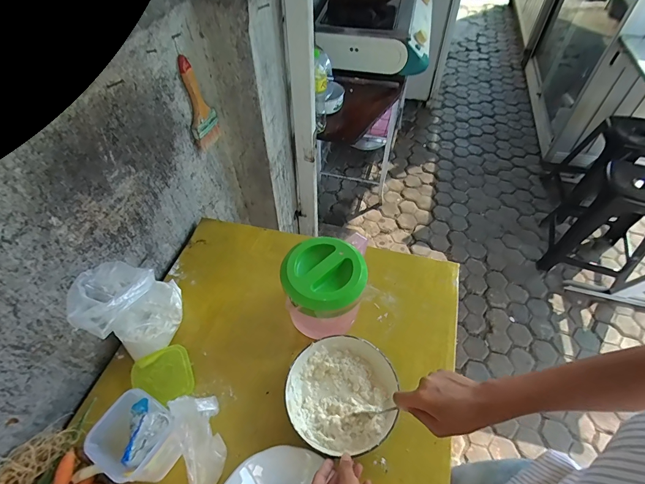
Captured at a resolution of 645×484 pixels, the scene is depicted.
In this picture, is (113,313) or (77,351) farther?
(77,351)

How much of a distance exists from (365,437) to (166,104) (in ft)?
2.215

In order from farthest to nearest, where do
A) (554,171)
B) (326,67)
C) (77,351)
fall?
1. (554,171)
2. (326,67)
3. (77,351)

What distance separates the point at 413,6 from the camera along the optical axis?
1.283m

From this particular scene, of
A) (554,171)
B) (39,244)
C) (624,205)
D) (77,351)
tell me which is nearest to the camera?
(39,244)

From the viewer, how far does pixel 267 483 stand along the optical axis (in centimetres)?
48.9

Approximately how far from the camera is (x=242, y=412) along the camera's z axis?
1.838 ft

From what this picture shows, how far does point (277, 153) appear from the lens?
0.989 metres

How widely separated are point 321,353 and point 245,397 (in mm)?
146

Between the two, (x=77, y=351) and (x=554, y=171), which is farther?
(x=554, y=171)

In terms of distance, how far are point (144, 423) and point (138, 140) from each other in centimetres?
45.5

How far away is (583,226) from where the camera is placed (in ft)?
4.993

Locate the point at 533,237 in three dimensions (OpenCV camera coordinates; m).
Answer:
(1.058, -0.023, 1.723)

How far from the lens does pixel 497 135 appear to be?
220.2 cm

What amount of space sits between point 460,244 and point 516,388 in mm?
1364

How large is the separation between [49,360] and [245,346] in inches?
11.51

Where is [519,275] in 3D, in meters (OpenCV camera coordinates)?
(0.914, 0.155, 1.595)

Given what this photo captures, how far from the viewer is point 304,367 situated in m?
0.569

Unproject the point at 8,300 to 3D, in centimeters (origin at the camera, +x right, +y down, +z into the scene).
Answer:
(-40.6, 7.6, 44.4)

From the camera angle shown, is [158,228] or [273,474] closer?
[273,474]

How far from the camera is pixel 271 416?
0.550 meters

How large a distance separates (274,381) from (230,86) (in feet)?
2.103

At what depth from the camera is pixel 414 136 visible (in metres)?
2.165
